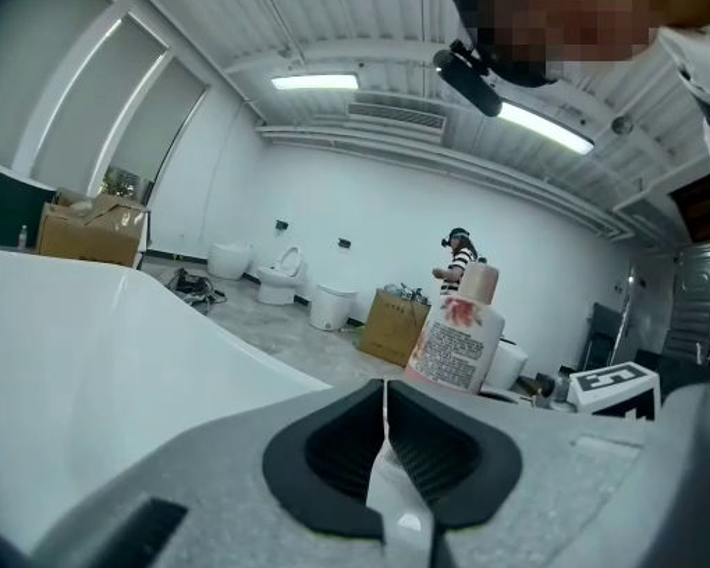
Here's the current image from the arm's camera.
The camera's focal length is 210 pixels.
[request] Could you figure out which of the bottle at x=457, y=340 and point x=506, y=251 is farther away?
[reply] I'd go with point x=506, y=251.
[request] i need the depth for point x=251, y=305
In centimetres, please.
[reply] It's about 243.6 cm away.
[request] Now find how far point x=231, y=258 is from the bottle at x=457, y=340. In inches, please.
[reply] About 140.7 in.
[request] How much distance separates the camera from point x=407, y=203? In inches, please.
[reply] Its depth is about 114.1 in.
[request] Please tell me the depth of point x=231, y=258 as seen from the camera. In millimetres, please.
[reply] It's about 3088 mm away.
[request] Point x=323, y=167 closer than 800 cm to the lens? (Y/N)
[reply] Y
